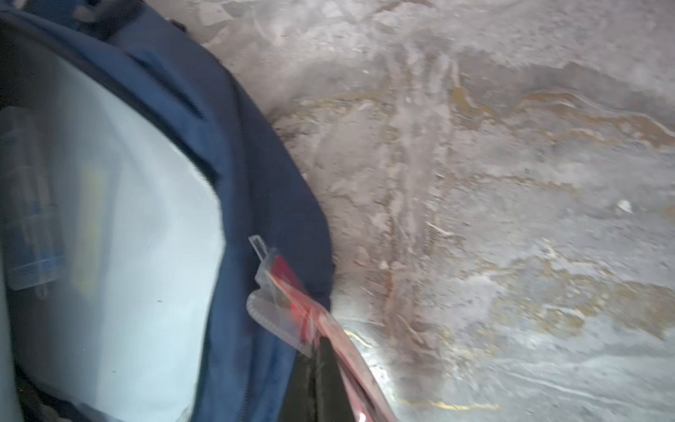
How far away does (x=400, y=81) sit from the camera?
0.670 ft

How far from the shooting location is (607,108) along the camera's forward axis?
0.181 meters

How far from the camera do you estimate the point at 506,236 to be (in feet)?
0.643

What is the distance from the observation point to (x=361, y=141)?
0.212 m

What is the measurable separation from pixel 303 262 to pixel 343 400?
0.386 feet

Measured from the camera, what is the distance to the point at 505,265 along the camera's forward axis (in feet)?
0.646

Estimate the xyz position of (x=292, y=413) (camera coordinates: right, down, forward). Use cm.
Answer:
(-1.1, 4.3, 6.7)

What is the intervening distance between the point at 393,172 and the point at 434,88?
0.061 meters

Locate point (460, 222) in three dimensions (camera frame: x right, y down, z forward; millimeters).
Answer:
(82, 7, 201)

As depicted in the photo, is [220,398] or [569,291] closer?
[220,398]

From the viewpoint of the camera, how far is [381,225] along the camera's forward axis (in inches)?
8.35

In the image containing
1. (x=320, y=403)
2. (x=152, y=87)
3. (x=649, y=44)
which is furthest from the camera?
(x=649, y=44)

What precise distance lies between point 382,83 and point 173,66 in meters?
0.138

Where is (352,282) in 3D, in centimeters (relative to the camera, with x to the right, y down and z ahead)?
(1.0, 5.0, 21.8)

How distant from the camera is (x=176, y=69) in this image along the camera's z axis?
146mm

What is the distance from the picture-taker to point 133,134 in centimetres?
16.1

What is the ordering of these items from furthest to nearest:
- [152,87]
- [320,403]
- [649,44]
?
1. [649,44]
2. [152,87]
3. [320,403]

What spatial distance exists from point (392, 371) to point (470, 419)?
5.4 centimetres

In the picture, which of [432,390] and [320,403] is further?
[432,390]

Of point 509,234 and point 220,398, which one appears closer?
point 220,398

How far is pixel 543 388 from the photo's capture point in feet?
0.644

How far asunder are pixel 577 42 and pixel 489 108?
0.058 metres

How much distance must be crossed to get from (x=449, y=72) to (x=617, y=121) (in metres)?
0.098
